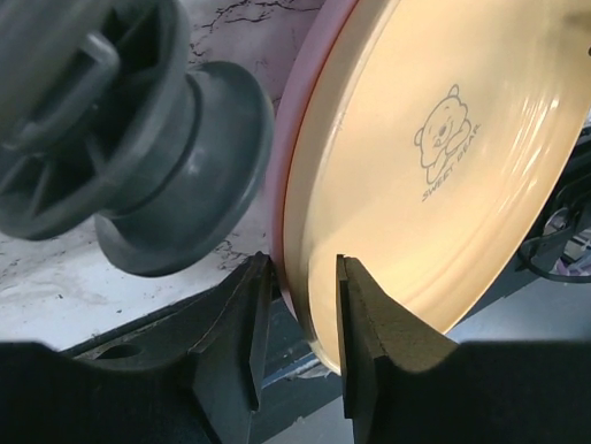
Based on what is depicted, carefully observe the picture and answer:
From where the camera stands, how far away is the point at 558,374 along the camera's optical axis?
31mm

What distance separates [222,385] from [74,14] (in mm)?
71

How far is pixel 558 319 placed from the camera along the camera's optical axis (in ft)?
1.64

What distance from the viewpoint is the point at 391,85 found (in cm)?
16.2

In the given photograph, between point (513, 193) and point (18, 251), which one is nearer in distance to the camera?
point (18, 251)

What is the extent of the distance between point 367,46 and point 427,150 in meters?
0.11

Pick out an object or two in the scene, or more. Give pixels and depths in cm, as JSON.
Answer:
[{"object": "plate", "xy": [458, 100], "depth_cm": 19.3}]

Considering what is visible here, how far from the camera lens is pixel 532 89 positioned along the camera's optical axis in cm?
21.5

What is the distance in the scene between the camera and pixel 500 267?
9.57 inches

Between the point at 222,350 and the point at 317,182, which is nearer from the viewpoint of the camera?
the point at 222,350

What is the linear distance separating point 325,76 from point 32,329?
13.7cm

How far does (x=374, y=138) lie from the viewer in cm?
16.8

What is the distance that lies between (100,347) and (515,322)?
38.2cm

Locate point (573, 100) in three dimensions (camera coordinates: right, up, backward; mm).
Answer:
(145, 63, -223)

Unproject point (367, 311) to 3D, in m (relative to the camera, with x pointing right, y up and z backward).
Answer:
(0.015, -0.019, -0.094)

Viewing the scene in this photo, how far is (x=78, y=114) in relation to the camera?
0.04 meters

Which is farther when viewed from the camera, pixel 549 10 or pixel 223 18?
pixel 549 10

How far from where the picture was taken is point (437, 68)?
0.569 feet
